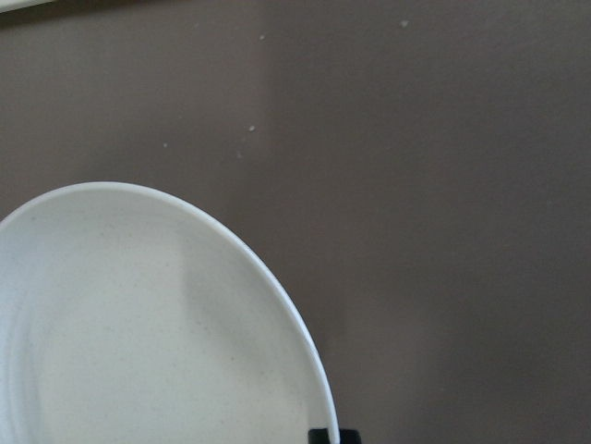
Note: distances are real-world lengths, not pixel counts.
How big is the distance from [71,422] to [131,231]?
0.353ft

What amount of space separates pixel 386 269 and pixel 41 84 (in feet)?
0.903

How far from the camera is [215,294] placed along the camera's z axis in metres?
0.193

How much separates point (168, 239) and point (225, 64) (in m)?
0.122

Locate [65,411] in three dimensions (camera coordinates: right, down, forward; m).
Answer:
(-0.119, 0.098, 0.219)

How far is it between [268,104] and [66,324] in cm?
16.0

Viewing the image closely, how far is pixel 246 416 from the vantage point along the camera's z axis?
0.611ft

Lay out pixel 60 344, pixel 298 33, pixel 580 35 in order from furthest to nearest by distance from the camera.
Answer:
pixel 298 33 → pixel 60 344 → pixel 580 35

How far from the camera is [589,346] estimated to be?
0.657 ft

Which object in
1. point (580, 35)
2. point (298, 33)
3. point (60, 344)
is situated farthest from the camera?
point (298, 33)

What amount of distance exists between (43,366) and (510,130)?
0.265 metres

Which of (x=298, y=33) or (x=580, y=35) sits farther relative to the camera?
(x=298, y=33)

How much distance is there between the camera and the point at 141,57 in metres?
0.277

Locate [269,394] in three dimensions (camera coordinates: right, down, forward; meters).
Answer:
(-0.012, 0.076, 0.185)

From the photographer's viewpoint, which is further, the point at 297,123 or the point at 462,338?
the point at 297,123

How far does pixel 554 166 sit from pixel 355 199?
0.319 feet

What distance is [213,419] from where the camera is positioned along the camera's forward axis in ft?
0.626

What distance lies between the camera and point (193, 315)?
0.640 ft

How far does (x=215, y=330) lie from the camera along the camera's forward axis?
19.2 centimetres

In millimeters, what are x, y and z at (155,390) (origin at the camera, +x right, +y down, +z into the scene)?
(-66, 80, 200)

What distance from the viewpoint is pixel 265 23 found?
0.811ft

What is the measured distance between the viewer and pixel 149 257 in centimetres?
19.8
